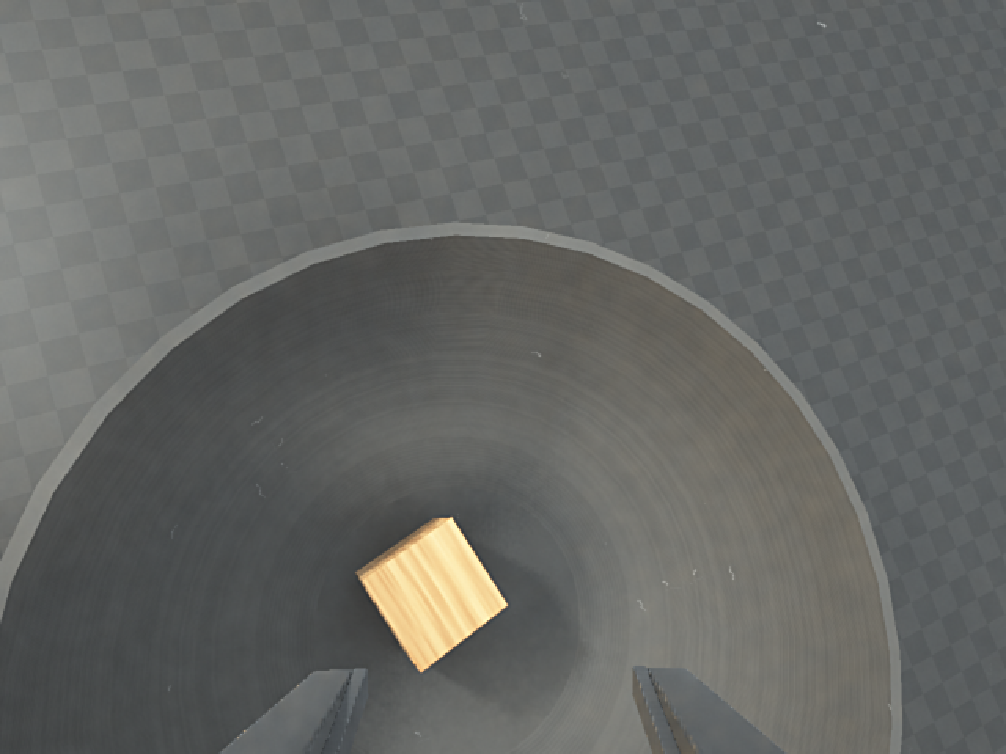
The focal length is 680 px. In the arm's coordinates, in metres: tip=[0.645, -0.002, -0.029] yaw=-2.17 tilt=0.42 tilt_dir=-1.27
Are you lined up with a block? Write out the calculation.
Block: at (431, 591)
Spot straight below the gripper: (439, 631)
Error right in the image ≈ -0.003 m
Error up in the image ≈ 0.010 m
Image right, in the arm's axes = (cos(yaw), sin(yaw)) = (cos(-2.17), sin(-2.17)) = (-0.564, -0.826)
Image up, in the arm's axes = (-sin(yaw), cos(yaw)) = (0.826, -0.564)
Move = error right × image right + error up × image up = -0.003 × (-0.564, -0.826) + 0.010 × (0.826, -0.564) = (0.010, -0.003) m
New position = tip + move = (0.645, -0.002) + (0.010, -0.003) = (0.655, -0.005) m
Length of the move = √(0.010² + (-0.003)²) = 0.010 m
Lined up (within 0.02 m)? 0.010 < 0.02, so yes
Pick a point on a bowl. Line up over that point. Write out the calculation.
Bowl: at (484, 421)
Spot straight below the gripper: (439, 631)
Error right in the image ≈ 0.015 m
Error up in the image ≈ 0.055 m
Image right, in the arm's axes = (cos(yaw), sin(yaw)) = (cos(-2.17), sin(-2.17)) = (-0.564, -0.826)
Image up, in the arm's axes = (-sin(yaw), cos(yaw)) = (0.826, -0.564)
Move = error right × image right + error up × image up = 0.015 × (-0.564, -0.826) + 0.055 × (0.826, -0.564) = (0.037, -0.043) m
New position = tip + move = (0.645, -0.002) + (0.037, -0.043) = (0.682, -0.045) m
Length of the move = √(0.037² + (-0.043)²) = 0.057 m
Lined up already (within 0.02 m)? 0.057 ≥ 0.02, so no
